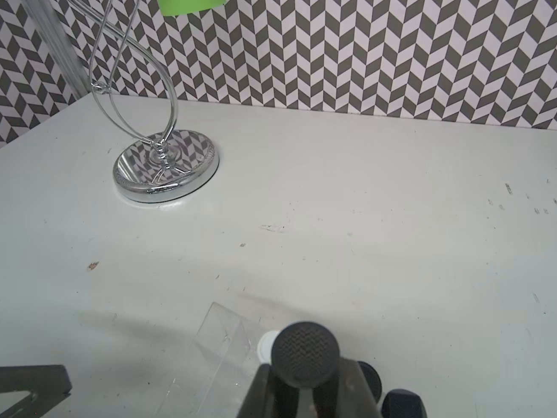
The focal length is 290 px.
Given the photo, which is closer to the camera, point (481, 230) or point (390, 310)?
point (390, 310)

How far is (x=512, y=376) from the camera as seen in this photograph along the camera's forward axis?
0.737 ft

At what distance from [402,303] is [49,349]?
1.093 ft

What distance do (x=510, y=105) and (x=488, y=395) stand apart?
43.8cm

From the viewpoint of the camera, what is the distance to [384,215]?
0.356m

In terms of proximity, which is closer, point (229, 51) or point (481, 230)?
point (481, 230)

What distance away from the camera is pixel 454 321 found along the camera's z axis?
0.259 meters

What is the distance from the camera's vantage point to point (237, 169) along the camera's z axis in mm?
442

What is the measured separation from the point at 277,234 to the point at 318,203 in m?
0.072

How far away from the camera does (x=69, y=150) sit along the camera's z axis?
504mm

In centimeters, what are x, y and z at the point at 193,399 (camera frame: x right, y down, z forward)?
(-6.8, 14.4, 23.1)

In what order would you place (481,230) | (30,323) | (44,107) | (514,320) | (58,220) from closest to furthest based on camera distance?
(514,320), (30,323), (481,230), (58,220), (44,107)

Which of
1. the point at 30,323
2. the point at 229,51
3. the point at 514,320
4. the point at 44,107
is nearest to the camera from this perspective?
the point at 514,320

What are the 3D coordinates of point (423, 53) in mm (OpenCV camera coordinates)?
(233, -232, 446)

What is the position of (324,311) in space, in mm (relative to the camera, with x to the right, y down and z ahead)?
(46, 93, 275)

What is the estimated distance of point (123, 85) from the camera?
0.659m

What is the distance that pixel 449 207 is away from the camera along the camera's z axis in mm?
361

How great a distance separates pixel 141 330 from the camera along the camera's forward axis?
0.275 m

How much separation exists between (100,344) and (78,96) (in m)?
0.616

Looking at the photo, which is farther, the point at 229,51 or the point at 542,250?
the point at 229,51

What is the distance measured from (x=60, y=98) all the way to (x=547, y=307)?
0.883 m

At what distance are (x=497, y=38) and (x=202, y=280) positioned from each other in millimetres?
514

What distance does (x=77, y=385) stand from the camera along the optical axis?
0.805ft
